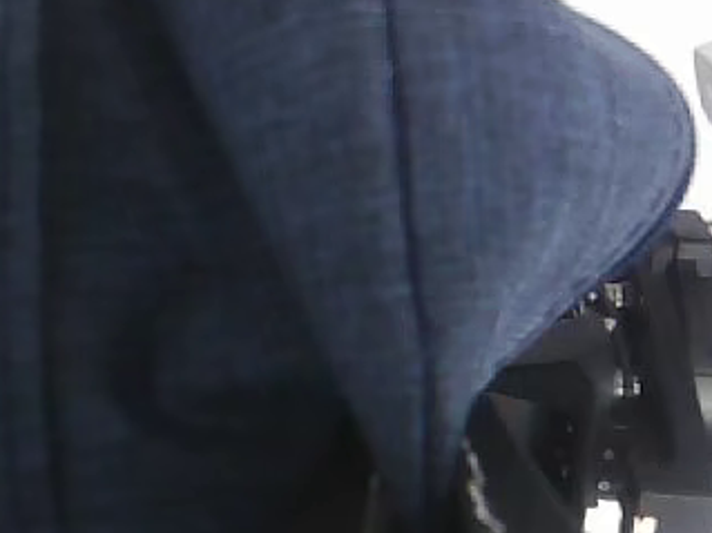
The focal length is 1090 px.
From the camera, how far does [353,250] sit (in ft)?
0.321

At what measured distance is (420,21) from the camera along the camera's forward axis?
0.327 ft

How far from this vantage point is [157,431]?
0.115 m

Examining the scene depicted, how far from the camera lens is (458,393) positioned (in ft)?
0.321

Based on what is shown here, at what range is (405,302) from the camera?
0.096m

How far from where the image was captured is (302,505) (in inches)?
3.69

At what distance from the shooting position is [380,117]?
0.098 m

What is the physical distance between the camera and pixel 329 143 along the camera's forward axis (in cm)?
10.0

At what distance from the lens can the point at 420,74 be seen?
99mm
